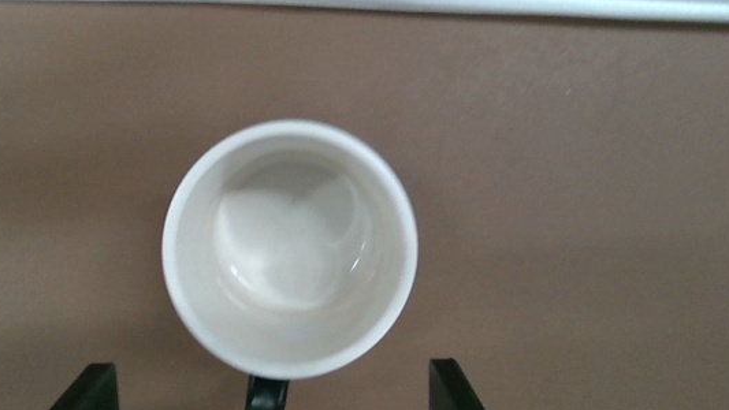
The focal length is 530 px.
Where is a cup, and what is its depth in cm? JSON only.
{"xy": [290, 231], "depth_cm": 25.9}
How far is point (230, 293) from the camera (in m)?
0.246
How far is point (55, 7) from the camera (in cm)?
27.6
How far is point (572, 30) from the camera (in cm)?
28.3
